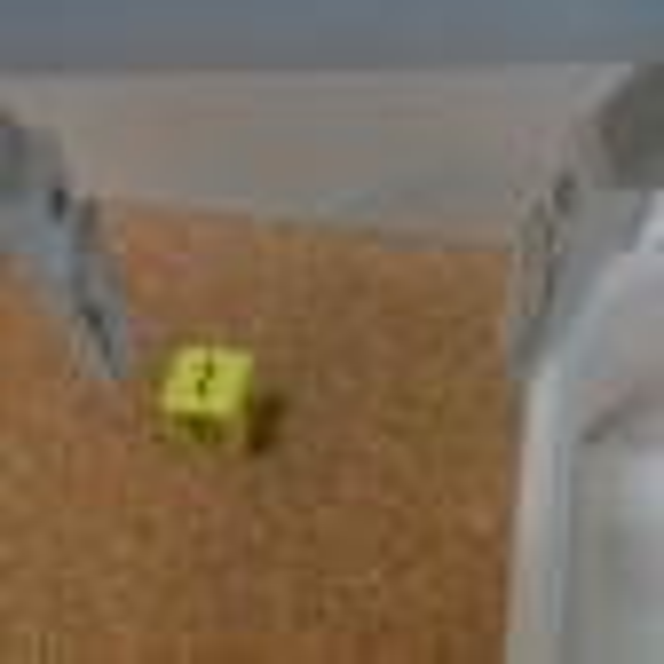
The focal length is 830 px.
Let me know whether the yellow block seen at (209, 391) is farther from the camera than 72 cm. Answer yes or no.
No
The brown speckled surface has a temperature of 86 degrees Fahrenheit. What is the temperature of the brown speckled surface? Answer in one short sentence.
The brown speckled surface is at 86 degrees Fahrenheit.
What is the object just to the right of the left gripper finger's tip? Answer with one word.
Cube
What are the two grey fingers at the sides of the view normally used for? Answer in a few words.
Gripping and picking things up.
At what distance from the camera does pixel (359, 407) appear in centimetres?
40.1 cm
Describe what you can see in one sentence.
A small yellow cube with black markings sits on a brown, cork-like surface between two grey gripper fingers, with part of a white container on the right.
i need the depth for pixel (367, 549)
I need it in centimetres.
35.9 cm
